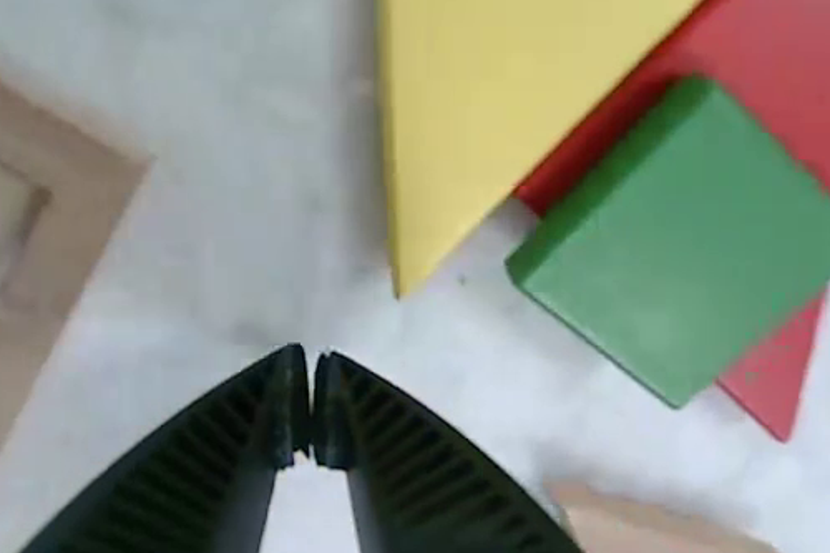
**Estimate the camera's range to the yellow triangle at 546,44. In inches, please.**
The depth of the yellow triangle at 546,44 is 4.8 in.

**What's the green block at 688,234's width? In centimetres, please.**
To grasp the green block at 688,234, the gripper must open about 4.2 cm.

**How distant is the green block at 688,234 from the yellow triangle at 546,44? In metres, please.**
The straight-line distance between the yellow triangle at 546,44 and the green block at 688,234 is 0.038 m.

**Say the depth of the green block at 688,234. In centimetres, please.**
The green block at 688,234 is at a depth of 12.2 cm.

